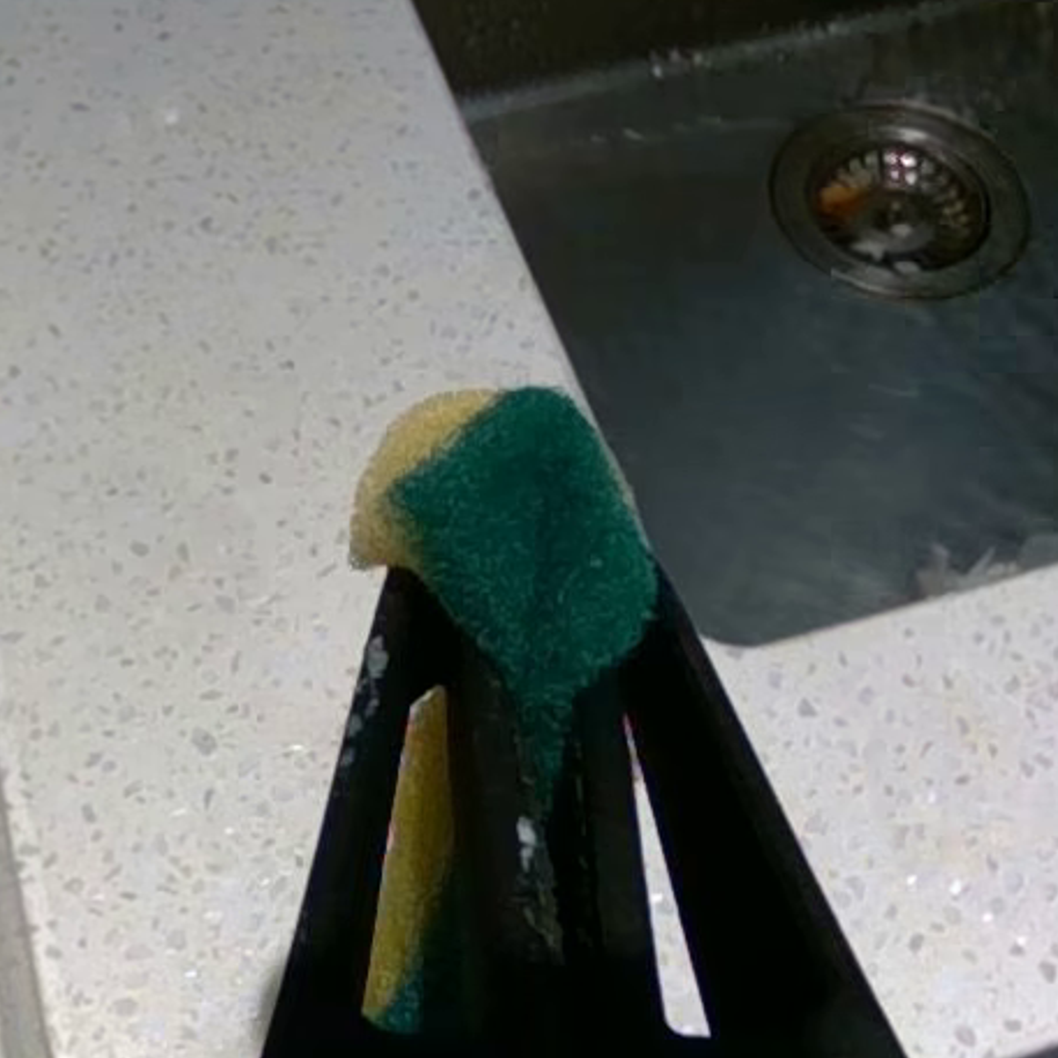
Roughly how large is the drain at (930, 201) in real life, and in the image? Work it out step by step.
Real span: about 12.0 cm
Opposite edges: (772, 201), (1024, 201)
Span in pixels = 1024 - 772 = 252 px
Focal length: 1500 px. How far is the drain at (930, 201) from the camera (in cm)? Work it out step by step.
Distance = focal length * real span / span in pixels = 1500 * 12.0 / 252 = 71.4 cm
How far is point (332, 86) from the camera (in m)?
0.431
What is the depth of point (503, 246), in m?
0.405
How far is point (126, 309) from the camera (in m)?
0.392
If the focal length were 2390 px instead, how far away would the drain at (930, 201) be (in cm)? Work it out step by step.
Distance = focal length * real span / span in pixels = 2390 * 12.0 / 252 = 113.8 cm
